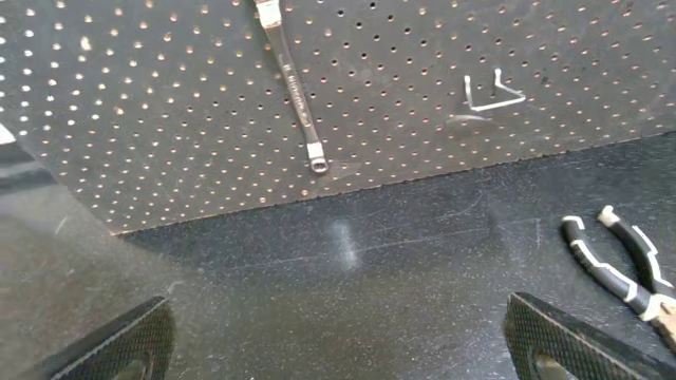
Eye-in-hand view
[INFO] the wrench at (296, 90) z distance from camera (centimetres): 31.0
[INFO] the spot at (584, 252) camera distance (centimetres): 30.3
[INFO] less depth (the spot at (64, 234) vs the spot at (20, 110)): spot at (20, 110)
